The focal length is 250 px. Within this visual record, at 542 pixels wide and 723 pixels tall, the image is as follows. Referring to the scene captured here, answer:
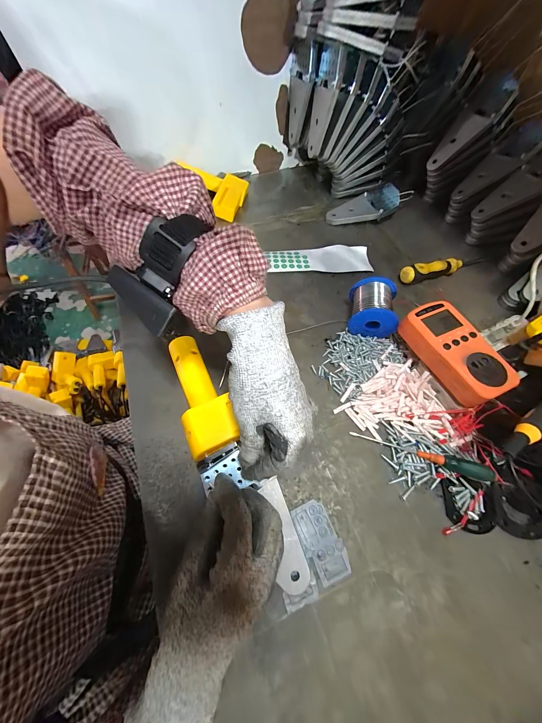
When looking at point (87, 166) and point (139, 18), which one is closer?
point (87, 166)

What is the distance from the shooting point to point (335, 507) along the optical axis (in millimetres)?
267

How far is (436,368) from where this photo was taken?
11.50 inches

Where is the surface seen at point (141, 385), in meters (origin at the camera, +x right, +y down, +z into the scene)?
(-0.172, 0.032, 0.331)

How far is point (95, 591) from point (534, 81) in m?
0.958

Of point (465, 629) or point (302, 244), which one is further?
point (302, 244)

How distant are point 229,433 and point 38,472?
5.80 inches

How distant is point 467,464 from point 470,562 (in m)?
0.091

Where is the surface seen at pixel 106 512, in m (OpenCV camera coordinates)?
(-0.178, 0.163, 0.268)

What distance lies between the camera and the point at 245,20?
374 mm

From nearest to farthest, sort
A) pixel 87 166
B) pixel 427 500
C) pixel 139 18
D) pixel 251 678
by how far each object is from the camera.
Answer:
pixel 87 166 < pixel 251 678 < pixel 427 500 < pixel 139 18

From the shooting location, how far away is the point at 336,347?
353 mm

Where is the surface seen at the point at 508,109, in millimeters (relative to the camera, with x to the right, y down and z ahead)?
(391, -415, 409)

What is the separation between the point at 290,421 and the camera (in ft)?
0.644

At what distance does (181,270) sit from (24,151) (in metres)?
0.119

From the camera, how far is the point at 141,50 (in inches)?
14.95

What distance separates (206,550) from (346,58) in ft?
2.071

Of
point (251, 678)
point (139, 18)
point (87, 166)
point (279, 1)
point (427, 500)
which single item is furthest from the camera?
point (279, 1)

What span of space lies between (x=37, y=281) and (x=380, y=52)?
1.858m

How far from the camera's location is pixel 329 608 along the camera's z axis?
22.8 centimetres

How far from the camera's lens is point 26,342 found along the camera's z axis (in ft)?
3.913

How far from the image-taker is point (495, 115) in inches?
15.94

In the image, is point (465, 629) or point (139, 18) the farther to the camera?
point (139, 18)
